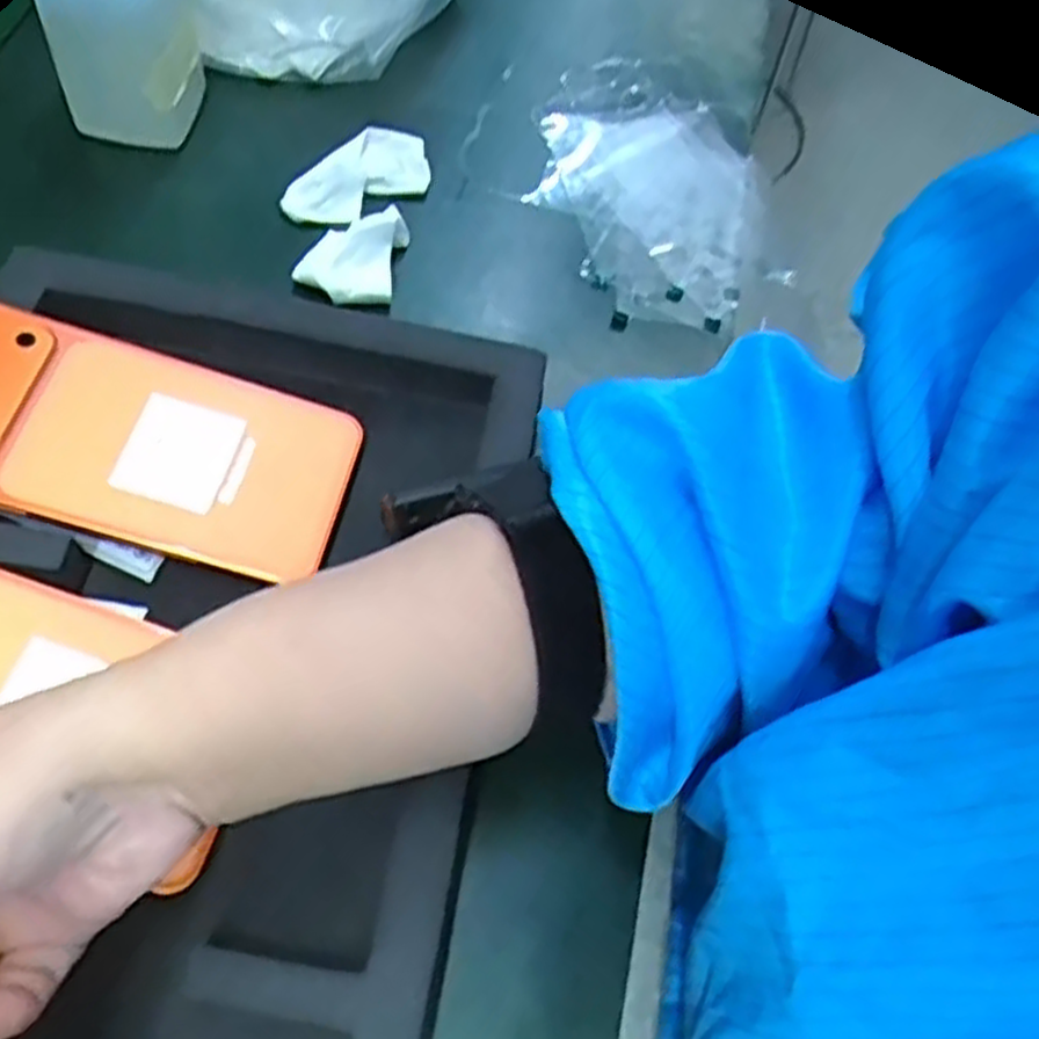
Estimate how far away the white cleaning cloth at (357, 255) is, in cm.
41.1
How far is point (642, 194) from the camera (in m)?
0.450
